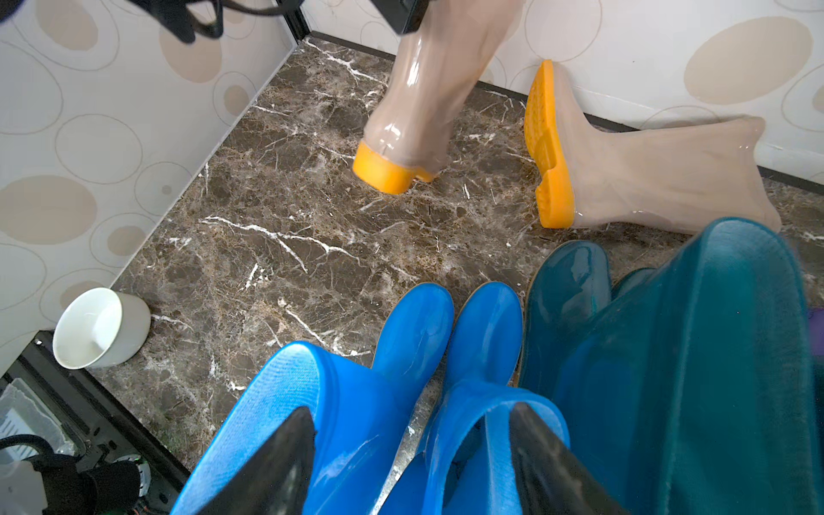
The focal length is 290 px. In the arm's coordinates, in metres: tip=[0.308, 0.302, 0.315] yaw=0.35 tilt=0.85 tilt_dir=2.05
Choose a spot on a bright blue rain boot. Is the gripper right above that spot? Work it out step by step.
Bright blue rain boot: pixel (358, 401)
Spot straight below the gripper: (443, 390)
Error right in the picture ≈ -0.044 m
Error up in the picture ≈ -0.001 m
Picture right, in the arm's axes = (cos(yaw), sin(yaw)) = (cos(0.35), sin(0.35)) = (0.939, 0.343)
Picture up, in the arm's axes = (-sin(yaw), cos(yaw)) = (-0.343, 0.939)
Move = error right × picture right + error up × picture up = -0.044 × (0.939, 0.343) + (-0.001) × (-0.343, 0.939) = (-0.041, -0.016) m
Target = tip + move = (0.308, 0.302) + (-0.041, -0.016) = (0.267, 0.286) m
Distance to move = √((-0.041)² + (-0.016)²) = 0.044 m
Lined up (within 0.02 m)? 0.044 ≥ 0.02, so no
